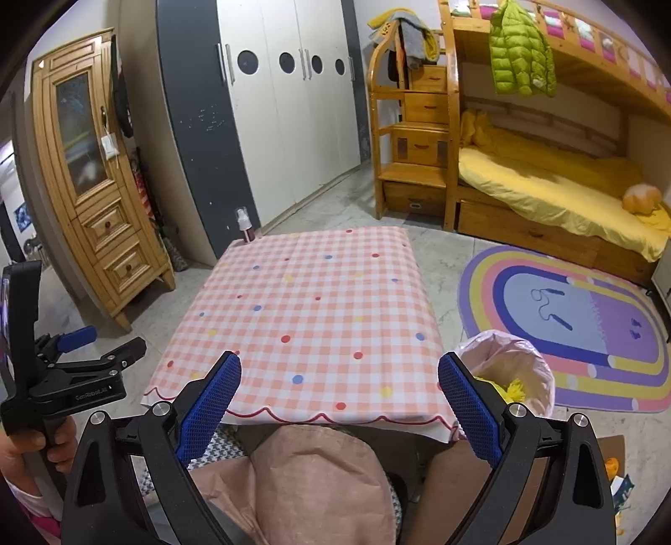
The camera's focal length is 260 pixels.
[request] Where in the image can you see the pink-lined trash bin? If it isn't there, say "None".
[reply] <509, 372>
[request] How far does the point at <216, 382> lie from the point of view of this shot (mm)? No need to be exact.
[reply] 88
